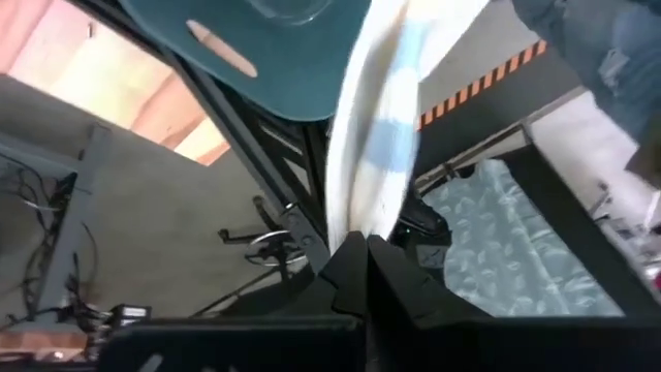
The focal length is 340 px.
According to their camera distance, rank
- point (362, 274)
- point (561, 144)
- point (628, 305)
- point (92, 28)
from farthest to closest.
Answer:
point (561, 144), point (628, 305), point (92, 28), point (362, 274)

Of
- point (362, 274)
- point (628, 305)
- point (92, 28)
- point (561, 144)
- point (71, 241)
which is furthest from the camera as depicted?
point (561, 144)

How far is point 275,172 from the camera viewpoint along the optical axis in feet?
0.769

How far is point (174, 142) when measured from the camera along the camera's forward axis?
400 millimetres

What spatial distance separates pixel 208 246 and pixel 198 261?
216 mm

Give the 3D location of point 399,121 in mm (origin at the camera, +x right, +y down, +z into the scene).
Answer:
(24, -24, 120)

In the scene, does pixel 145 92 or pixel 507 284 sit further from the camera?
pixel 507 284

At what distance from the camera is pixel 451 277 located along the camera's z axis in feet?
6.071

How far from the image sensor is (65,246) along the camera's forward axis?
1034mm

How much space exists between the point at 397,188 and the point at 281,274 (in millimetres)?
2012

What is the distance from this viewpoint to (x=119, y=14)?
0.870 ft

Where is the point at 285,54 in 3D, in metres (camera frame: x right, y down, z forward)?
(-0.041, -0.114, 0.283)

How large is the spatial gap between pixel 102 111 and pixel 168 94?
0.233ft

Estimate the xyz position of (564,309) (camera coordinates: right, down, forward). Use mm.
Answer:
(1043, 544, 1495)

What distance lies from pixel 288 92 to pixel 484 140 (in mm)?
1965

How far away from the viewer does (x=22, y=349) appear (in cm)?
85.2

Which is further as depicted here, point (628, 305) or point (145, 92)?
point (628, 305)

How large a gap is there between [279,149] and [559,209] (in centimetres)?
194.9

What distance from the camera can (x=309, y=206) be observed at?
0.241m

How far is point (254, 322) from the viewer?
35 millimetres

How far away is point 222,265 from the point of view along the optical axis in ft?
7.582

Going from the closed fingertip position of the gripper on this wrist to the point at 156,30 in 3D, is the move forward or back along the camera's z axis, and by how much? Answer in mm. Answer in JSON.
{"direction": "forward", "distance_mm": 80}

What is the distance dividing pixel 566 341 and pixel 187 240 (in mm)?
2135

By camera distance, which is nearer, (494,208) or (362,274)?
(362,274)

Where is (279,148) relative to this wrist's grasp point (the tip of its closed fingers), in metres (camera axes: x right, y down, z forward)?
(-0.050, -0.049, 0.140)

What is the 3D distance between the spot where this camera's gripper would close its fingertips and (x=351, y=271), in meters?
0.033

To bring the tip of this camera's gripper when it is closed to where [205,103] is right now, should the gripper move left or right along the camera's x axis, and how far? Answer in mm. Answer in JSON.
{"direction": "left", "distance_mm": 99}
